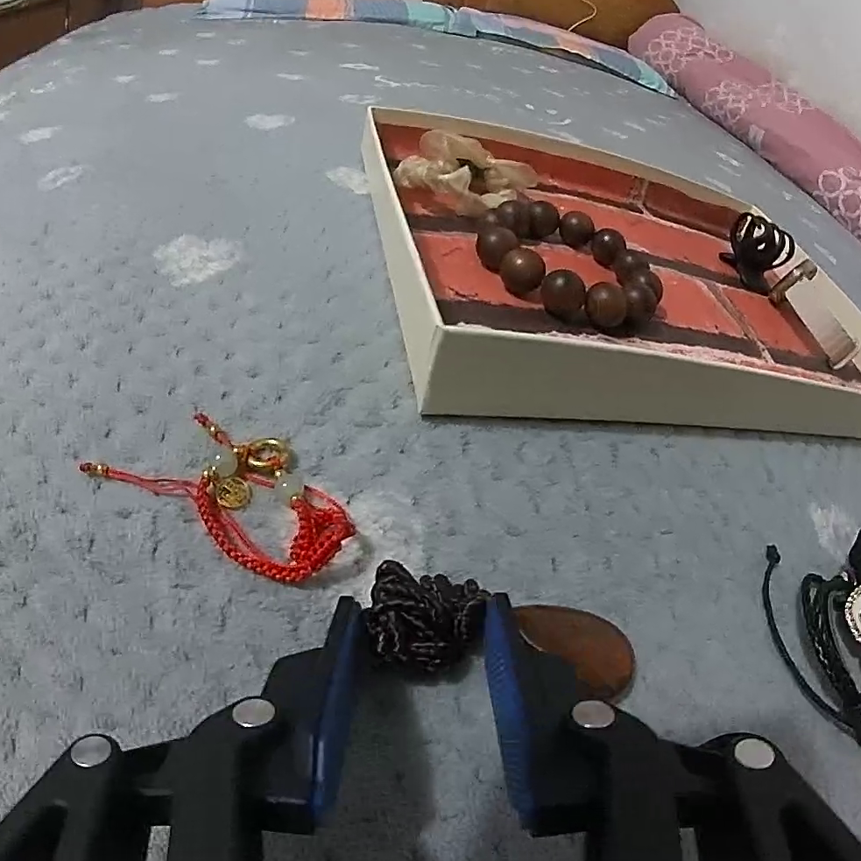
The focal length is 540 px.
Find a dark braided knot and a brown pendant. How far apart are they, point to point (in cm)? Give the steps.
Dark braided knot: at (423, 624), depth ≈ 11.9 cm
Brown pendant: at (584, 639), depth ≈ 12.7 cm
Difference in the image plane ≈ 4.1 cm
Depth difference = 12.7 − 11.9 = 0.8 cm
Total distance = √(difference in the image plane² + depth difference²) = √(4.1² + 0.8²) = 4.2 cm
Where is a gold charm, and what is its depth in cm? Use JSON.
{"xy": [234, 493], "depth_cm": 13.9}
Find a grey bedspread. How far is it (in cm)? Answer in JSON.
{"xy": [116, 236], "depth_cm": 20.6}
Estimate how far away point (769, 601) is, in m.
0.150
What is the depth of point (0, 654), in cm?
9.7
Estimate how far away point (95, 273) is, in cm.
18.6
